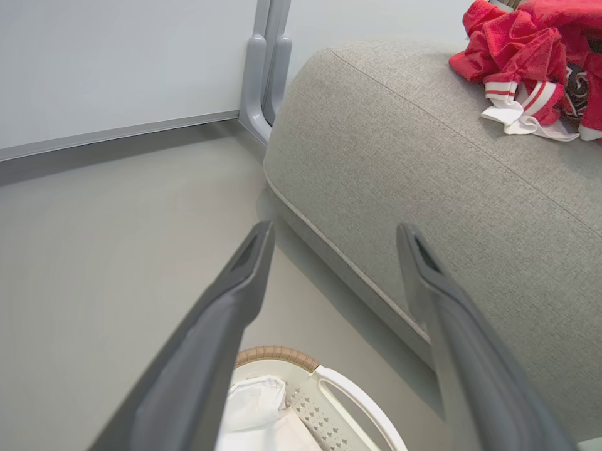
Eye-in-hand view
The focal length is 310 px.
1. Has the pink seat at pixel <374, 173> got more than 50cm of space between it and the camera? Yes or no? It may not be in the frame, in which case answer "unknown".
unknown
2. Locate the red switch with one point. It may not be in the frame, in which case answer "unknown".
unknown
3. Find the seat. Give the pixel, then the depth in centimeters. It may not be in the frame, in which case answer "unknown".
<488, 220>, 28cm
